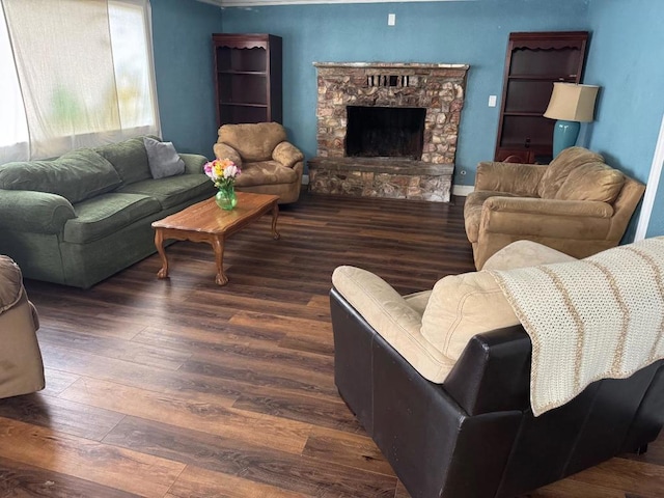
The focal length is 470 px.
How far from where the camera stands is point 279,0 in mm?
5785

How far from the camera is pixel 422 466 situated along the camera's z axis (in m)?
1.48

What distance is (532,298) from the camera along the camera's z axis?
1.17 m

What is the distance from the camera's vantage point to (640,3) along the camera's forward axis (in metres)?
3.60

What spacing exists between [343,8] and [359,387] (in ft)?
17.2

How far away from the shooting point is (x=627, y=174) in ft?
11.2

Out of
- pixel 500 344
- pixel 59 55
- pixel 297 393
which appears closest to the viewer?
pixel 500 344

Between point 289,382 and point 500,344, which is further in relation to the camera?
point 289,382

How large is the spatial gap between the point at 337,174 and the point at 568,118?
2703 mm

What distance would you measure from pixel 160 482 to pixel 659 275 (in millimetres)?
1767

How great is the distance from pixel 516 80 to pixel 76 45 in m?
4.61

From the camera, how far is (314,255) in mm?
3965

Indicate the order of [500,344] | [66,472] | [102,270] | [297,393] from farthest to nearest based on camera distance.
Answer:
[102,270]
[297,393]
[66,472]
[500,344]

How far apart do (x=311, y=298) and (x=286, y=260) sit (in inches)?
28.7

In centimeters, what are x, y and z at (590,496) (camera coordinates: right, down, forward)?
(94, 90, 169)

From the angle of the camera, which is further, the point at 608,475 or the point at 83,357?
the point at 83,357

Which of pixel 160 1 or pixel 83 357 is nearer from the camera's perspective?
pixel 83 357

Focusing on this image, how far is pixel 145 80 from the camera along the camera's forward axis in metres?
5.04

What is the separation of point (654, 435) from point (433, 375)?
1121mm

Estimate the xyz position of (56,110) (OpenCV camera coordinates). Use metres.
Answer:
(-2.36, -1.18, 3.99)

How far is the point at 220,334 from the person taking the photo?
2.72 metres

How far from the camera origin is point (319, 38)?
5.95m

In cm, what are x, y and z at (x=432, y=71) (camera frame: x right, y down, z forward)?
(120, -213, 559)
